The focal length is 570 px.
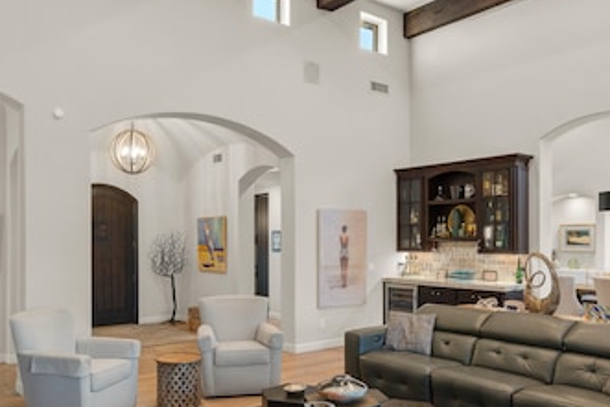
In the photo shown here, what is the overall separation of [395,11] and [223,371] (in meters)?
5.97

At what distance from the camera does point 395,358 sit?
4.81 metres

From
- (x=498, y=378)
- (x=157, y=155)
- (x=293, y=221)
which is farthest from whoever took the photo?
(x=157, y=155)

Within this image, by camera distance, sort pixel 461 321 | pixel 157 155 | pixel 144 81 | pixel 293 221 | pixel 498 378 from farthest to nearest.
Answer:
pixel 157 155, pixel 293 221, pixel 144 81, pixel 461 321, pixel 498 378

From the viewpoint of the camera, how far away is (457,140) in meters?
8.14

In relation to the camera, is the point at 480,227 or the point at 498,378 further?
the point at 480,227

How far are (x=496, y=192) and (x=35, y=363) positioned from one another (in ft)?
18.8

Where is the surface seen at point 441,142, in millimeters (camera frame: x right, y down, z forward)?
(1960, -867, 8327)

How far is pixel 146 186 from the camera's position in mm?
9812

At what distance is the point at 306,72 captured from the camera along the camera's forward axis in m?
7.49

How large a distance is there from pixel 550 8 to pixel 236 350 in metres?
5.60

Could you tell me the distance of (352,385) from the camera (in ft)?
12.0

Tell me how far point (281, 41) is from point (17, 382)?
192 inches

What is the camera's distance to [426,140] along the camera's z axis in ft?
28.0

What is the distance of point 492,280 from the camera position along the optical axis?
24.7 ft

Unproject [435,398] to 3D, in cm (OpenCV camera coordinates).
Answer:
(102, 153, 442)

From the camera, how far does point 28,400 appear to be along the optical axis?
4290mm

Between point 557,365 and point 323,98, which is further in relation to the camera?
point 323,98

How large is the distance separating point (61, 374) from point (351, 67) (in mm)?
5560

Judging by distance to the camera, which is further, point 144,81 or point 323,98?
point 323,98

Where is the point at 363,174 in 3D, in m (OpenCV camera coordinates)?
(0.83, -0.41, 8.13)

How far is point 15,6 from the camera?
17.4 ft

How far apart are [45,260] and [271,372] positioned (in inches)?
94.6
